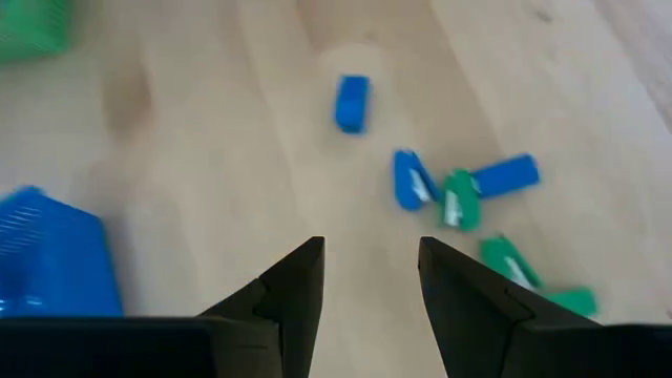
fingertip proximity the green basket at pixel (34, 19) or the blue basket at pixel (57, 272) ... The blue basket.
